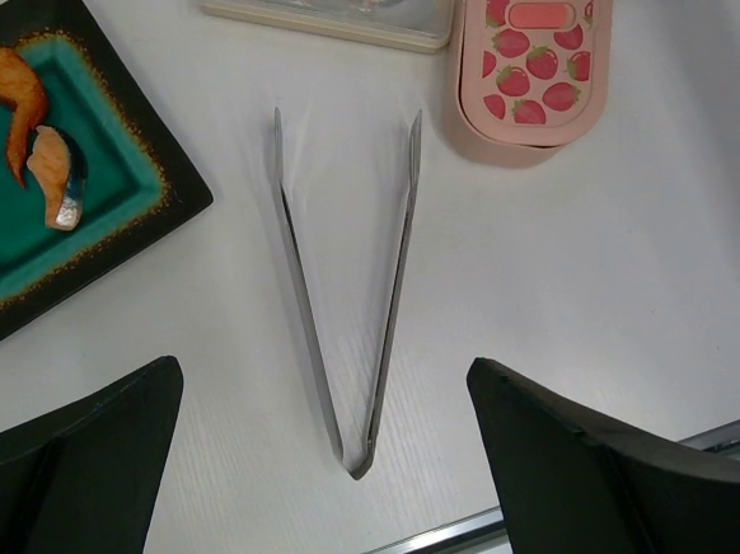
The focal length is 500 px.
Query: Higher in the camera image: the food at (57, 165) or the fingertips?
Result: the food at (57, 165)
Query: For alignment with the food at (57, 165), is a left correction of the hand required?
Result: yes
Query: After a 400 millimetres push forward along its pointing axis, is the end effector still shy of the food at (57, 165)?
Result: no
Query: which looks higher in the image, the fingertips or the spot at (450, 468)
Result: the fingertips
